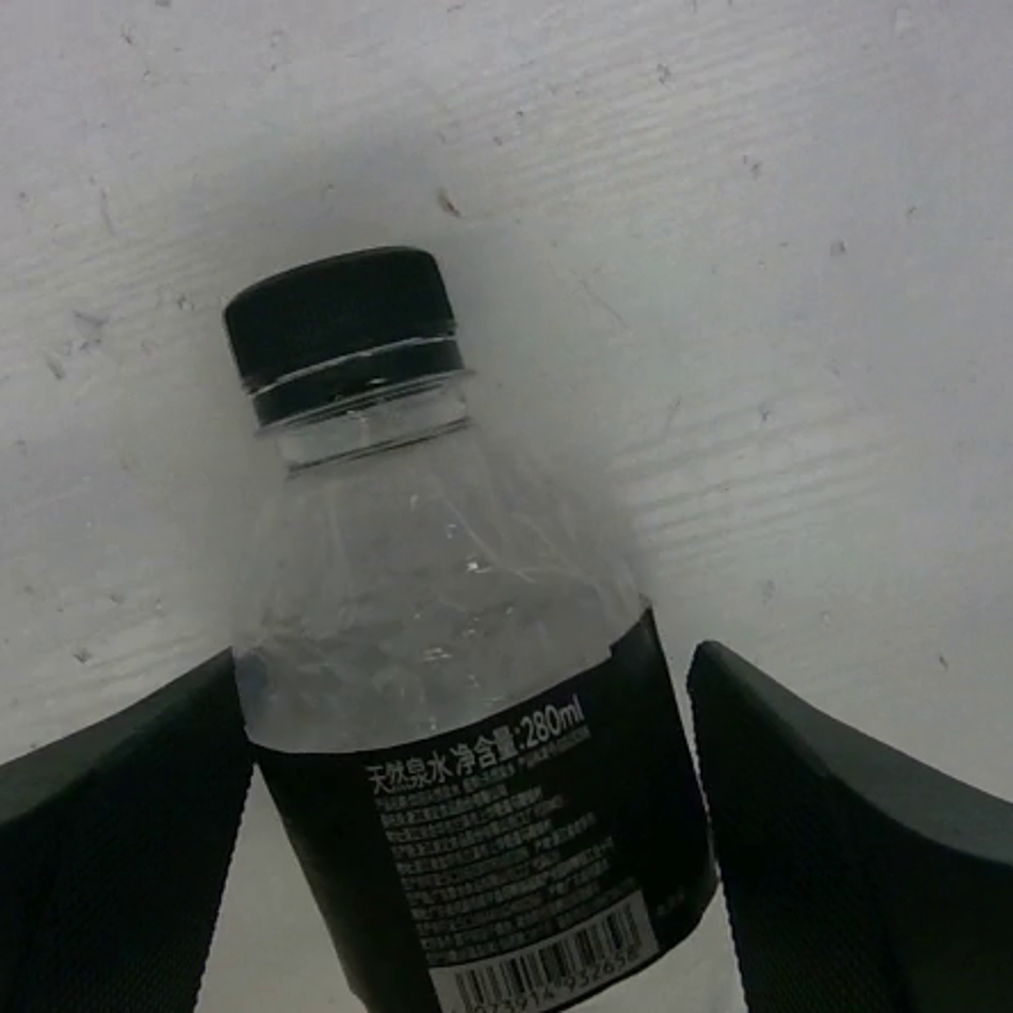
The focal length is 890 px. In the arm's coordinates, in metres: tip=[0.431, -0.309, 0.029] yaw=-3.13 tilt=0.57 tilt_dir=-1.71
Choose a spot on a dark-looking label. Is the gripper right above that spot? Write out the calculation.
Dark-looking label: pixel (505, 865)
Going straight down, the gripper lands at: (467, 701)
Gap right in the image ≈ 0.002 m
Gap up in the image ≈ -0.004 m
Image right, in the arm's axes = (cos(yaw), sin(yaw)) = (cos(-3.13), sin(-3.13)) = (-1.000, -0.012)
Image up, in the arm's axes = (-sin(yaw), cos(yaw)) = (0.012, -1.000)
Move = gap right * image right + gap up * image up = 0.002 * (-1.000, -0.012) + (-0.004) * (0.012, -1.000) = (-0.002, 0.004) m
Target = tip + move = (0.431, -0.309) + (-0.002, 0.004) = (0.429, -0.305) m
Length of the move = sqrt((-0.002)^2 + 0.004^2) = 0.004 m
Lined up (within 0.02 m)? 0.004 < 0.02, so yes
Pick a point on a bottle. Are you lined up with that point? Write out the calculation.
Bottle: pixel (464, 717)
Going straight down, the gripper lands at: (467, 701)
Gap right in the image ≈ -0.003 m
Gap up in the image ≈ 0.015 m
Image right, in the arm's axes = (cos(yaw), sin(yaw)) = (cos(-3.13), sin(-3.13)) = (-1.000, -0.012)
Image up, in the arm's axes = (-sin(yaw), cos(yaw)) = (0.012, -1.000)
Move = gap right * image right + gap up * image up = -0.003 * (-1.000, -0.012) + 0.015 * (0.012, -1.000) = (0.003, -0.015) m
Target = tip + move = (0.431, -0.309) + (0.003, -0.015) = (0.434, -0.324) m
Length of the move = sqrt(0.003^2 + (-0.015)^2) = 0.015 m
Lined up (within 0.02 m)? 0.015 < 0.02, so yes
